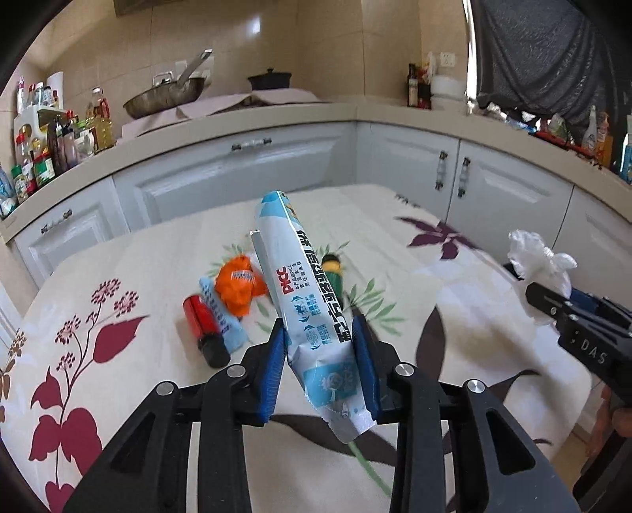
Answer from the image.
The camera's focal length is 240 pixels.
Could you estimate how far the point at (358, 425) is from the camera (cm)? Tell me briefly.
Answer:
From the viewpoint of this photo, the point at (358, 425) is 9.0 centimeters away.
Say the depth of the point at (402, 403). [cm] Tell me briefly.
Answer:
From the viewpoint of this photo, the point at (402, 403) is 6.6 centimeters away.
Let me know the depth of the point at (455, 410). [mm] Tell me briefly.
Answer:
The point at (455, 410) has a depth from the camera of 61 millimeters.
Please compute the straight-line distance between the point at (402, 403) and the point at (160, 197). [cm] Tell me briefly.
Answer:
A string stretched from the point at (402, 403) to the point at (160, 197) would measure 67.7 centimeters.
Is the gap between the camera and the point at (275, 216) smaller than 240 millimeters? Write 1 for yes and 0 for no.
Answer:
1
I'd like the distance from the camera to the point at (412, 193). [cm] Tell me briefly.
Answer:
The distance between the lens and the point at (412, 193) is 73.2 centimeters.
